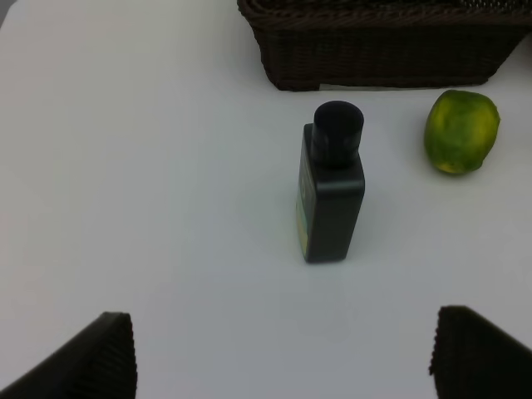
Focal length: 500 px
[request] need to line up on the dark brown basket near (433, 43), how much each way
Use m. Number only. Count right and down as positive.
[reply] [0.151, -0.026]
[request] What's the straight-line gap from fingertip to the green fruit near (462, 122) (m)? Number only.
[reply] 0.364
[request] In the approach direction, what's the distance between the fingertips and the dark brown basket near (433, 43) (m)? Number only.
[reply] 0.393
